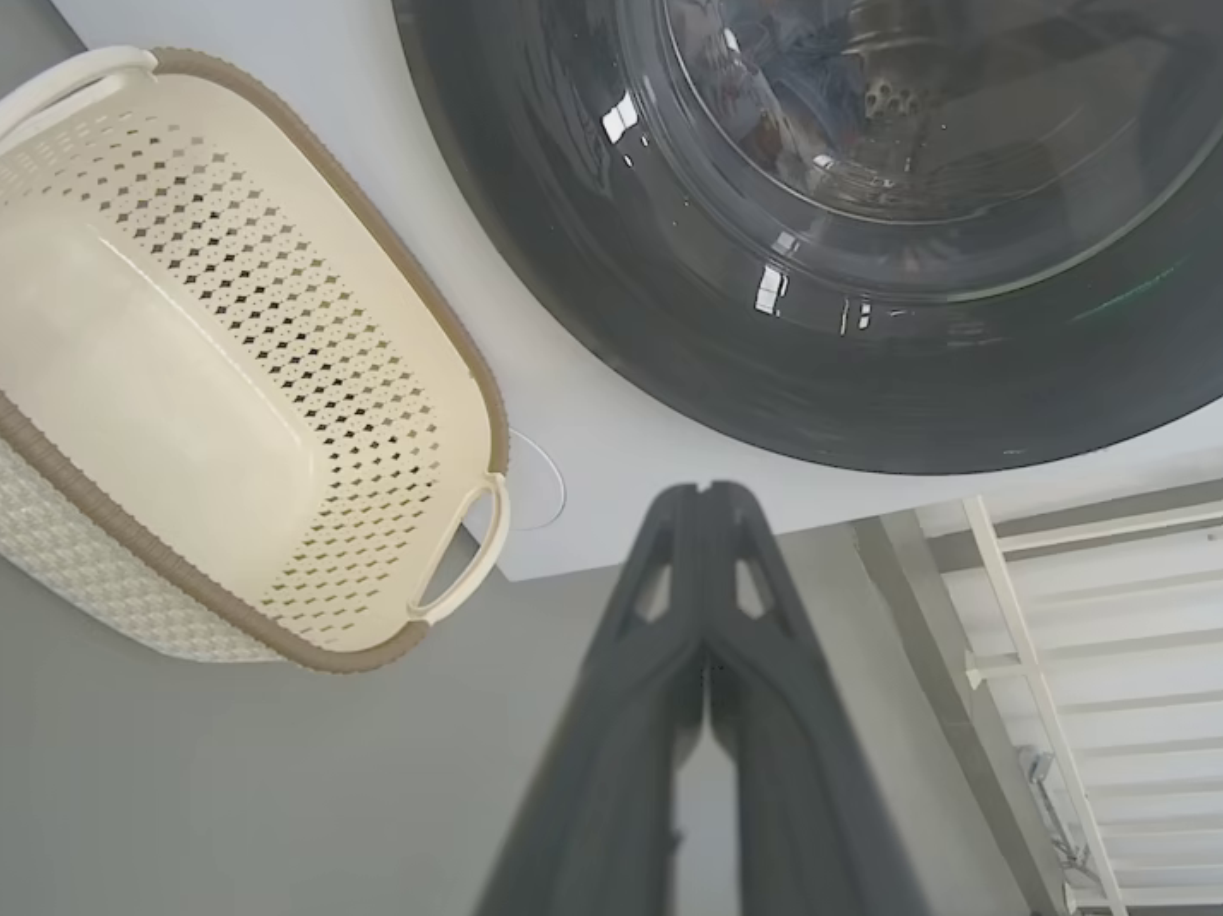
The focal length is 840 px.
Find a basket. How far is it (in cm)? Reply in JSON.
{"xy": [160, 370], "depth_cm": 48.5}
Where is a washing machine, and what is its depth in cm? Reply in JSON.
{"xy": [968, 208], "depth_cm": 45.5}
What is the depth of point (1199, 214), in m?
0.391
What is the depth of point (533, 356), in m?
0.532
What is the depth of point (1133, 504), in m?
1.465
